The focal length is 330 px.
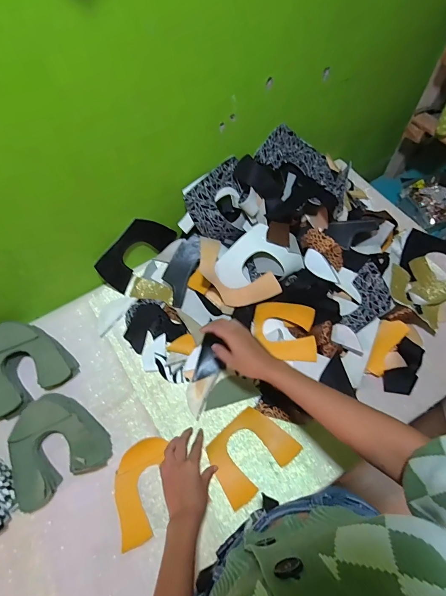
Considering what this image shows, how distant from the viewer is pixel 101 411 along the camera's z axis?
2.129ft

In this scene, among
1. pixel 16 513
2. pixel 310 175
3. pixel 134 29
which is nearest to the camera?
pixel 134 29

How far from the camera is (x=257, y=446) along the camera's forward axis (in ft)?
2.016

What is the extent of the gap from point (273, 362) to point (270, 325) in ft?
0.659

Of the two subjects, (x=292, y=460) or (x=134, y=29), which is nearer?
(x=134, y=29)

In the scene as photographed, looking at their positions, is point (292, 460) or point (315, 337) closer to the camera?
point (292, 460)

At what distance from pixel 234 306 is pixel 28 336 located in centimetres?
42.9

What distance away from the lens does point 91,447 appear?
23.93 inches

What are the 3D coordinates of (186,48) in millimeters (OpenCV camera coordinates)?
(-60, -413, 548)

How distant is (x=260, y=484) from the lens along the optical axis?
1.928 ft

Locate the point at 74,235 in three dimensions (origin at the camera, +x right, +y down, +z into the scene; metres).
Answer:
(-0.287, -0.121, 0.639)

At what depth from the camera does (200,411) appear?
2.129 ft

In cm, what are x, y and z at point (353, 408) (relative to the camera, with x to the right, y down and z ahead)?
(17.2, 14.6, 43.8)

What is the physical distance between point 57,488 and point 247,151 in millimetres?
761

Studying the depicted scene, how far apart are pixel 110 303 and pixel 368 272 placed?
56.7 centimetres

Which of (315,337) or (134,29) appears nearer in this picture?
(134,29)

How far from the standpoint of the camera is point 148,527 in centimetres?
56.1

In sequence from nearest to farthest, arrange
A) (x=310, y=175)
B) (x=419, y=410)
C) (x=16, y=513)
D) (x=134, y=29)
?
(x=134, y=29), (x=16, y=513), (x=419, y=410), (x=310, y=175)

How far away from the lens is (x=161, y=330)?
725mm

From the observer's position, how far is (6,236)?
0.558 m

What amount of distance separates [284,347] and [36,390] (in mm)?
520

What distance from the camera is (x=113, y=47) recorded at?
0.516 meters

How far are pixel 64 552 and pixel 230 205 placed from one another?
0.709 meters
